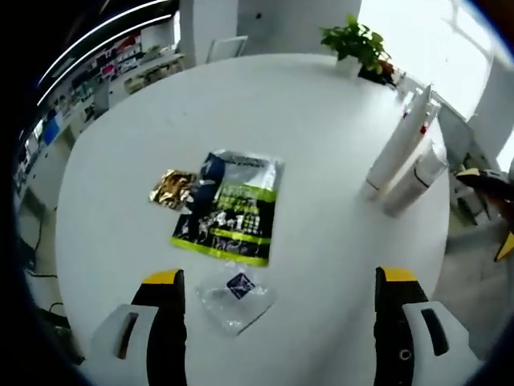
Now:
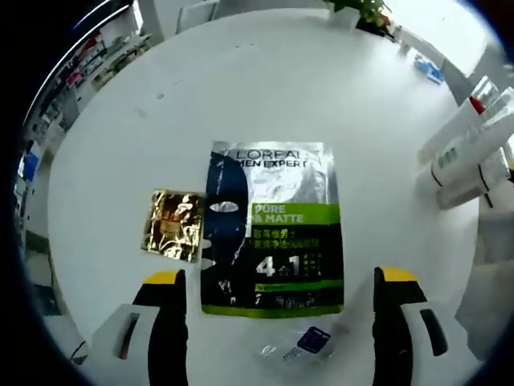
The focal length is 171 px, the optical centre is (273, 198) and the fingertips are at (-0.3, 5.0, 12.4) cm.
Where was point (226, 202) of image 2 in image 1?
[209, 179]
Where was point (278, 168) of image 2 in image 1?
[245, 166]
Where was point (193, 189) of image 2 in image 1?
[192, 171]
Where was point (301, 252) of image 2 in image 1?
[245, 214]
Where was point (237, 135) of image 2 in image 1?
[233, 146]
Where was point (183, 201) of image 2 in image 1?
[184, 176]
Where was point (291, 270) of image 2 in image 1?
[235, 223]
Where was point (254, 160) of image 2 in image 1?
[233, 160]
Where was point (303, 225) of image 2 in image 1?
[250, 198]
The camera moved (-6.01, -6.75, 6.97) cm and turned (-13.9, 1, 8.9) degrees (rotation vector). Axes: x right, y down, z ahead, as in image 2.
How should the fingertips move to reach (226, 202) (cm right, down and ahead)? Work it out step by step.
Same point in image 1: (209, 179)
Lens distortion: small
Corrected for the turn = (209, 179) rotated by (13.9, -1, -8.9) degrees = (197, 146)
Parallax in y = 146 - 202 = -56 px
Pixels from centre = 146 - 198 = -52 px
Depth = (focal length * move down - pixels from centre * move ahead) / parallax = (171 * (-6.75) - (-52) * 6.97) / (-56) = (-1154.25 - (-362.44)) / (-56) = -791.81 / (-56) = 14.1 cm
Right of the camera = (x - centre x) * depth / focal length = (226 - 273) * 14.1 / 171 = -3.9 cm
Down from the camera = (y - centre y) * depth / focal length = (202 - 198) * 14.1 / 171 = 0.3 cm
Offset = (right, down, depth) - fingertips = (-3.9, 0.3, 14.1) - (-0.3, 5.0, 12.4) = (-3.6, -4.7, 1.7) cm
Between the fingers? no
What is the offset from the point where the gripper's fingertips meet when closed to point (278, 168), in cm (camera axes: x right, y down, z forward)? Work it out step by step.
Same point in image 1: (245, 166)
Lens distortion: small
Corrected for the turn = (245, 166) rotated by (13.9, -1, -8.9) degrees = (231, 126)
Parallax in x = 231 - 278 = -47 px
Pixels from centre = 231 - 273 = -42 px
Depth = (focal length * move right - pixels from centre * move ahead) / parallax = (171 * (-6.01) - (-42) * 6.97) / (-47) = (-1027.71 - (-292.74)) / (-47) = -734.97 / (-47) = 15.6 cm
Right of the camera = (x - centre x) * depth / focal length = (278 - 273) * 15.6 / 171 = 0.5 cm
Down from the camera = (y - centre y) * depth / focal length = (168 - 198) * 15.6 / 171 = -2.7 cm
Offset = (right, down, depth) - fingertips = (0.5, -2.7, 15.6) - (-0.3, 5.0, 12.4) = (0.8, -7.7, 3.2) cm
Between the fingers? no
